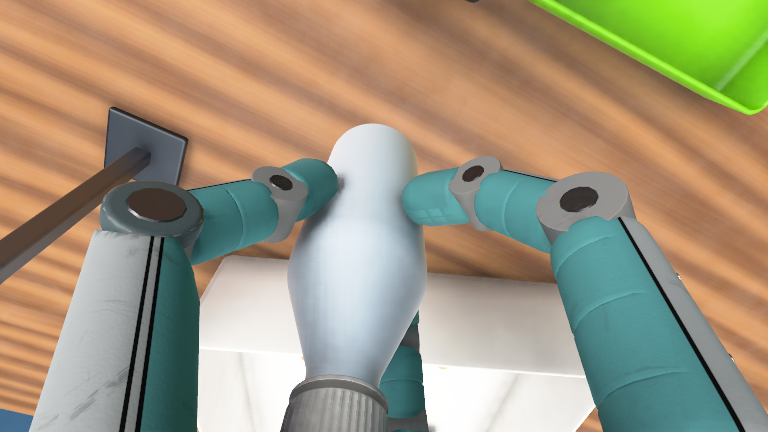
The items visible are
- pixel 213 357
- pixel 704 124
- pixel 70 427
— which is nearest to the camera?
pixel 70 427

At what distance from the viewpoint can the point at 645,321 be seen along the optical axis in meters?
0.063

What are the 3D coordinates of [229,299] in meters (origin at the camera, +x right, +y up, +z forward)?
(-0.159, -0.086, 0.373)

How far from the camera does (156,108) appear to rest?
33.7 cm

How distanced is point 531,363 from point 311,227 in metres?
0.304

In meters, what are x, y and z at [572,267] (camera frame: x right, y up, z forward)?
(0.042, -0.011, 0.081)

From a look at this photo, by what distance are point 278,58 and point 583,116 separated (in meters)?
0.280

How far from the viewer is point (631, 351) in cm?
6.1

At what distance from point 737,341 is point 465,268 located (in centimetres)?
42.2

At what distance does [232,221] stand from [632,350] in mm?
98

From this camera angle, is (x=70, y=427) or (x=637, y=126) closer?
(x=70, y=427)

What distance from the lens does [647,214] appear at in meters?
0.395

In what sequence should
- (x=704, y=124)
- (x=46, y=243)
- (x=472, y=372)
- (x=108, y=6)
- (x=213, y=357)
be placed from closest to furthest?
(x=46, y=243)
(x=108, y=6)
(x=704, y=124)
(x=213, y=357)
(x=472, y=372)

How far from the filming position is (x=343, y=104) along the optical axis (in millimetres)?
332

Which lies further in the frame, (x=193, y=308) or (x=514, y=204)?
(x=514, y=204)

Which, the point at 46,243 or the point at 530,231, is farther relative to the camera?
the point at 46,243

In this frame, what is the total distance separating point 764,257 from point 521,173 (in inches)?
20.25

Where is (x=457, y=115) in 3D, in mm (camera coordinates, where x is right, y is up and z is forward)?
(68, 93, 337)

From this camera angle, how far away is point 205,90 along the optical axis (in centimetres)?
32.7

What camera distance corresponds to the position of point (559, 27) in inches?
11.62

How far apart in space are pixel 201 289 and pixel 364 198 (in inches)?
16.10

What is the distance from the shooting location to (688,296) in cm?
6.8

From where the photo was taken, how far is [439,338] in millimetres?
361
